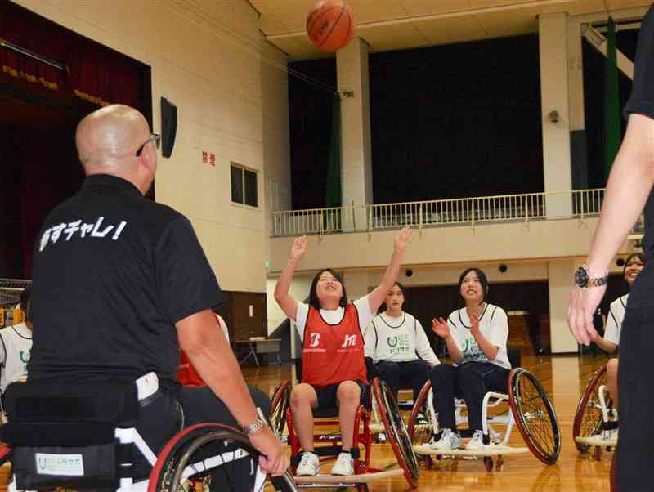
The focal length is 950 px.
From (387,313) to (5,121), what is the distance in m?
8.46

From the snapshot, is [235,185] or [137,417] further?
[235,185]

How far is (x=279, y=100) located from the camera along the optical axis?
21344 mm

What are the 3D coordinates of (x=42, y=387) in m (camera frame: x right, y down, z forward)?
(-0.64, 0.32, 2.16)

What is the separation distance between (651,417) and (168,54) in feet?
46.7

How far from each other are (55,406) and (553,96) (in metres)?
18.1

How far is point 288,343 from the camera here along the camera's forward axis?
21188 millimetres

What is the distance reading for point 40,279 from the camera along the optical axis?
2289mm

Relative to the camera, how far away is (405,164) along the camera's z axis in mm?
21109

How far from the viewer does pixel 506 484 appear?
4.79 meters

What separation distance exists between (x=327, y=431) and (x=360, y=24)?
43.2 ft

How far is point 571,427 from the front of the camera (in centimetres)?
721

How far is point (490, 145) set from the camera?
20.7 metres

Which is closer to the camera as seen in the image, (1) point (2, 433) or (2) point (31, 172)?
(1) point (2, 433)

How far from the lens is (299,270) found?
2053cm

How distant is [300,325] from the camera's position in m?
5.04

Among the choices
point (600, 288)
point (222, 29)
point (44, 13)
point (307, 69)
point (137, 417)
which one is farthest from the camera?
point (307, 69)

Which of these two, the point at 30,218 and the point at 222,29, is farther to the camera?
the point at 222,29

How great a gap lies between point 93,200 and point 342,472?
99.6 inches

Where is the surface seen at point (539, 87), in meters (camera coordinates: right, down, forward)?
(4.55, -3.38, 20.38)

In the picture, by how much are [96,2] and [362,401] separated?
9.58 metres

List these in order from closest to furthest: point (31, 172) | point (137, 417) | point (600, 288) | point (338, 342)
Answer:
1. point (600, 288)
2. point (137, 417)
3. point (338, 342)
4. point (31, 172)

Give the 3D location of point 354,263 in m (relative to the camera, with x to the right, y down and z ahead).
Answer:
(0.57, 0.36, 19.73)
